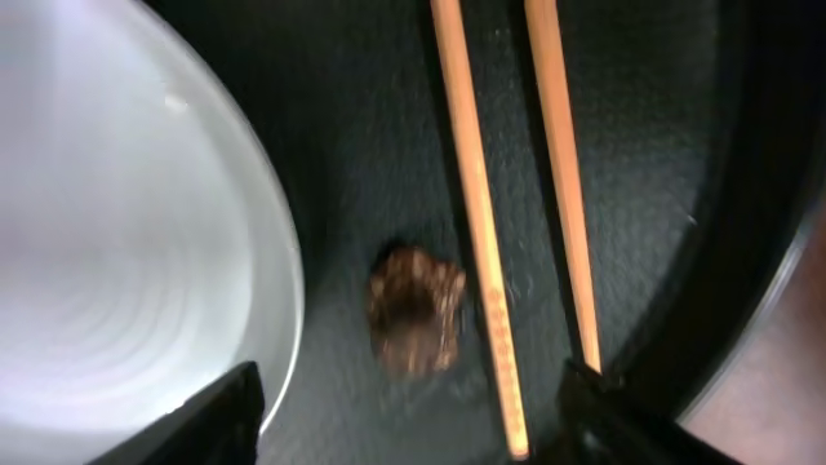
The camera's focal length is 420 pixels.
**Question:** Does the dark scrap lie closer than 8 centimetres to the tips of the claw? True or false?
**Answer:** true

